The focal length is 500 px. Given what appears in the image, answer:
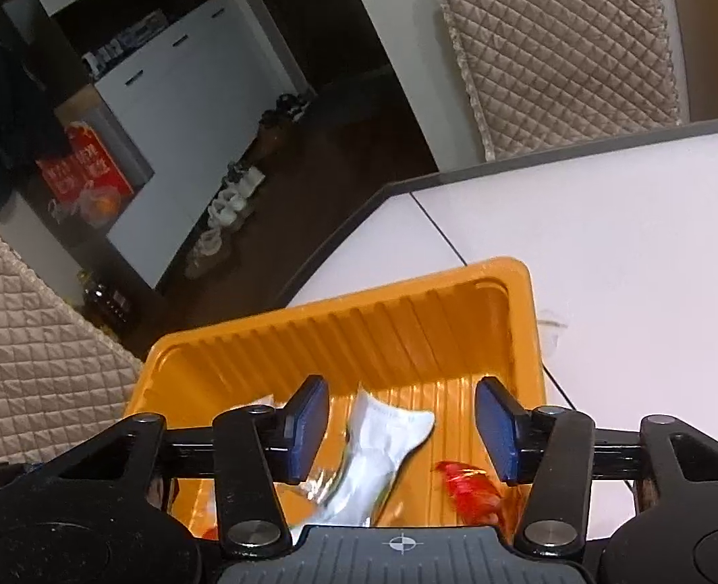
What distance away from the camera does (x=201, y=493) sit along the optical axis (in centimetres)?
33.3

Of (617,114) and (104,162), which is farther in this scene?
(104,162)

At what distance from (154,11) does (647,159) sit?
8.440ft

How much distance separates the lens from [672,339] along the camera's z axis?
0.826ft

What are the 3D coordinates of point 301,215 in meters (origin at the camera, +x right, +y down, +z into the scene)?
(-0.246, -0.323, 2.108)

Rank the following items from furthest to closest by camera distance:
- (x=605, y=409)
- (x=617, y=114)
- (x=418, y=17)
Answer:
(x=418, y=17), (x=617, y=114), (x=605, y=409)

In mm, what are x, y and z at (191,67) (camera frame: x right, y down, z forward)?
(-865, -1115, 2271)

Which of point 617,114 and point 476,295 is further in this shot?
point 617,114

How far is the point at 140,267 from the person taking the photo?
78.01 inches

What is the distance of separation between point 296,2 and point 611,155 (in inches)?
110.66

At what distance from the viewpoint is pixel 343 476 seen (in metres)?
0.262

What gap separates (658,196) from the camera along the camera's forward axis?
1.065 feet

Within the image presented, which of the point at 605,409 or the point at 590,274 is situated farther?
the point at 590,274

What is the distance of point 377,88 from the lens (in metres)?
2.678

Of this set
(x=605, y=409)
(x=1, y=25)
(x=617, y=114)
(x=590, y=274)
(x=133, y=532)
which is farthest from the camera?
(x=1, y=25)

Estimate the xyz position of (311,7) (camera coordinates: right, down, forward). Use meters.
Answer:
(-0.310, -1.660, 2.618)

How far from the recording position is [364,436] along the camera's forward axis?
0.273 metres

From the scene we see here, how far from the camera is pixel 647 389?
242 millimetres

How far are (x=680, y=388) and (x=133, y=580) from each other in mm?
273

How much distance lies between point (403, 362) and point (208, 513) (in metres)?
0.175

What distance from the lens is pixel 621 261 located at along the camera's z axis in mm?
306

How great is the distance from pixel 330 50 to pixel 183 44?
0.963 metres

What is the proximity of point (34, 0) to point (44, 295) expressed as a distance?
1590mm
